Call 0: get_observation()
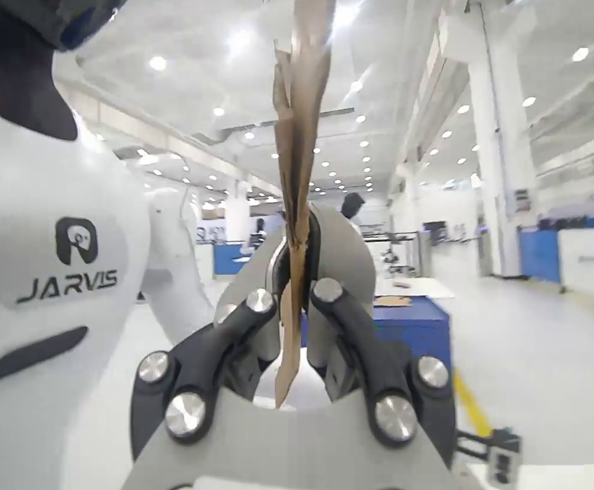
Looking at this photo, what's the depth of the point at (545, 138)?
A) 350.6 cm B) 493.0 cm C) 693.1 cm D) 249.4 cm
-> B
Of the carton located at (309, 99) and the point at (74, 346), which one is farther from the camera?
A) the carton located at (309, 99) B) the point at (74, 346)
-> B
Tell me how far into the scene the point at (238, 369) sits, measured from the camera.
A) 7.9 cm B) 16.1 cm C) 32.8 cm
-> A
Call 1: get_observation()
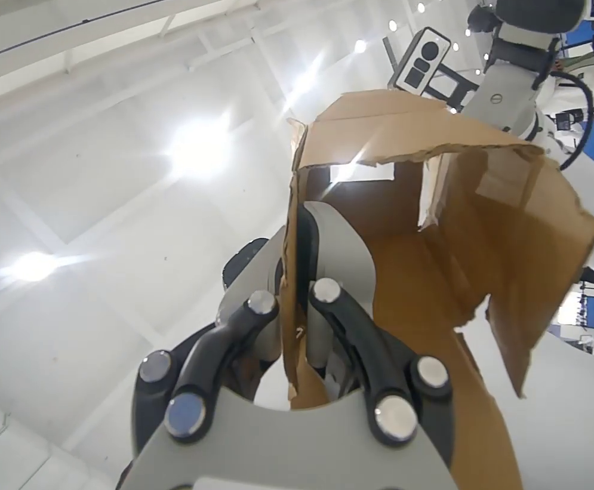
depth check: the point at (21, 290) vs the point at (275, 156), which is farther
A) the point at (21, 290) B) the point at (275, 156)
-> B
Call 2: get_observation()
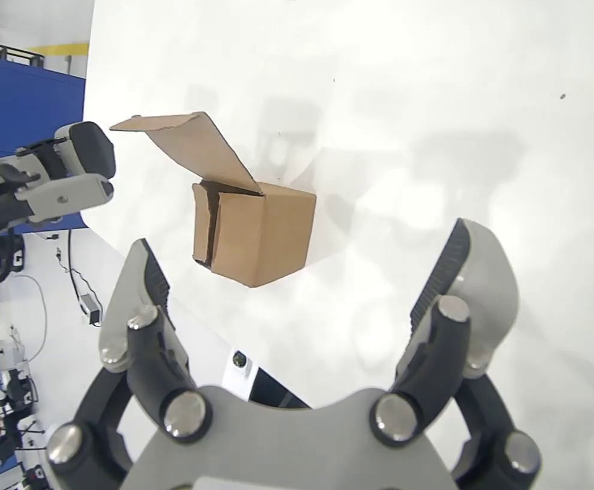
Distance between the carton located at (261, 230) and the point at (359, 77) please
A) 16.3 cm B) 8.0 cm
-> A
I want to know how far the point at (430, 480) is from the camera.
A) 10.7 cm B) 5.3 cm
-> B
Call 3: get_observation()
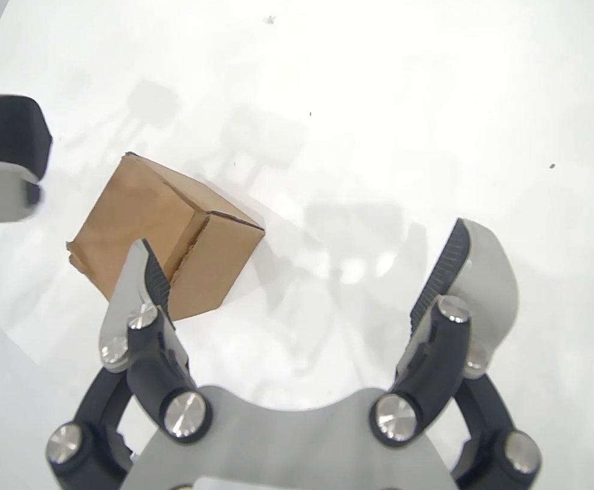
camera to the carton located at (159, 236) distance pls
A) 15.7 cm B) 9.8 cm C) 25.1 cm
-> A
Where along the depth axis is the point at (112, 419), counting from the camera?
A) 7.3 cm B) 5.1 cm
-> A
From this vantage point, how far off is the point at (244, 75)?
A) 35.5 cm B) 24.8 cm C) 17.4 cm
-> B
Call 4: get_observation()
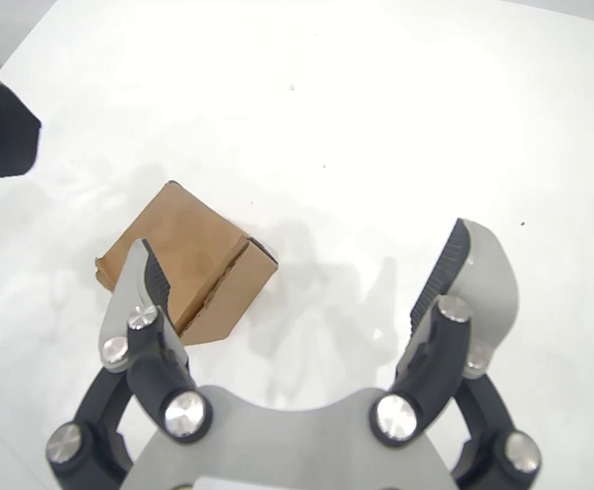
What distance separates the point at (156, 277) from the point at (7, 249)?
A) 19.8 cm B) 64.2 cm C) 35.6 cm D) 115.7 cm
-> C
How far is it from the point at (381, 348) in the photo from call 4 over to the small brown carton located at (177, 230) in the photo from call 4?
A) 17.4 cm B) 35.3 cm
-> A
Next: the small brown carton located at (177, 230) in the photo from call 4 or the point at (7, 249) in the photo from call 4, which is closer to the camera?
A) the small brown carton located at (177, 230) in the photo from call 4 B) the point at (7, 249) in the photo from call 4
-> A
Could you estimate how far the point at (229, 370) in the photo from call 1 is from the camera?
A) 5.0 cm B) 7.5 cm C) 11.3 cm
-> B
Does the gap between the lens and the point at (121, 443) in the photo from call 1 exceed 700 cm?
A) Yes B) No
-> B
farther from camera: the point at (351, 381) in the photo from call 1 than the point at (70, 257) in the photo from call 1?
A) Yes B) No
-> B
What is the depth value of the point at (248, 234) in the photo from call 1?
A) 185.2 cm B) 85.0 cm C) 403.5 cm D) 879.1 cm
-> C
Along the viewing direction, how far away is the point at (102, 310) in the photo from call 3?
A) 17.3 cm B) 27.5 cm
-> B
